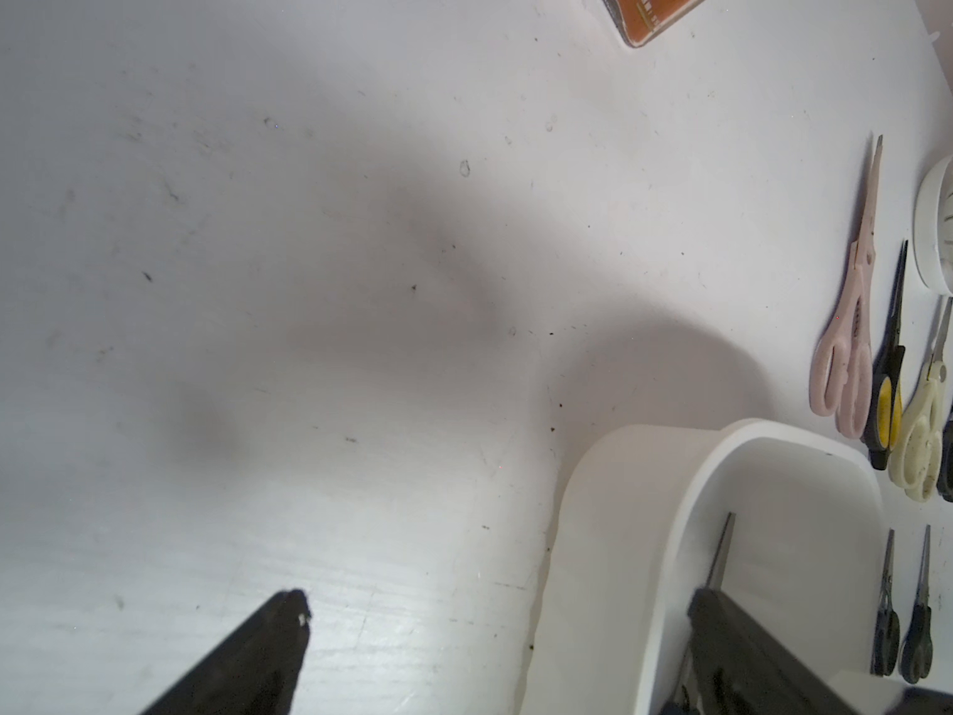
[INFO] left/right shift for the black-and-yellow scissors located at 881,430: Right by 300mm.
[INFO] jaw tips to the black-and-yellow scissors located at 881,430 forward along the approach axis: 213mm.
